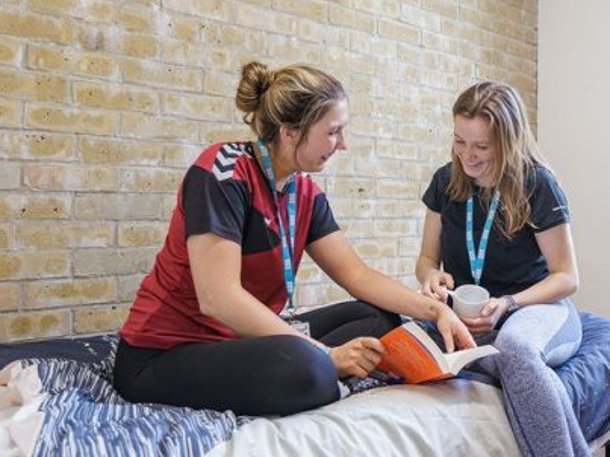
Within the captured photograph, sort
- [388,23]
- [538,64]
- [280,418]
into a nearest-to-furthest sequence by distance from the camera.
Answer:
[280,418] < [388,23] < [538,64]

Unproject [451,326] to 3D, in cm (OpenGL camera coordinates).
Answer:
(34, -23, -166)

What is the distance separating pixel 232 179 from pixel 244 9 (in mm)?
1068

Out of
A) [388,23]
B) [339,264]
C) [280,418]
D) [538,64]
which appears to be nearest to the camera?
[280,418]

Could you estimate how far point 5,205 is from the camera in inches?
80.2

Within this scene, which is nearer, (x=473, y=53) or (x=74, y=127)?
(x=74, y=127)

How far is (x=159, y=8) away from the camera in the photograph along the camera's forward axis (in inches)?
90.0

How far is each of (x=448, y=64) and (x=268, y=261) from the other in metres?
1.79

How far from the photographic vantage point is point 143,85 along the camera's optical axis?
89.1 inches

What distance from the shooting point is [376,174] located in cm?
287

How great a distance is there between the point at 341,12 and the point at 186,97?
0.76 metres

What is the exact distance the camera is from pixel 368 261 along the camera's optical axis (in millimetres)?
2852

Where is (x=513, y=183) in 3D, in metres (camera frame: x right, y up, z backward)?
(0.61, 0.13, -2.05)

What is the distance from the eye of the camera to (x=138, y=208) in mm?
2278

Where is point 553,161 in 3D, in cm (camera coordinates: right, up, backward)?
(121, 33, -339)

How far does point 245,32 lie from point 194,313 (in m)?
1.18

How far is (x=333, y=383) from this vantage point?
1.46 meters

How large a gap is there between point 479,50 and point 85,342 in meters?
2.16

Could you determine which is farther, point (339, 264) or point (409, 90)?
point (409, 90)

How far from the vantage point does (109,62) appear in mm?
2201

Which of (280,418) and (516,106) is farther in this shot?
(516,106)

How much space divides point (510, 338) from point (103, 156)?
4.24ft

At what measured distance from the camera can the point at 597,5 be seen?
3.14 metres
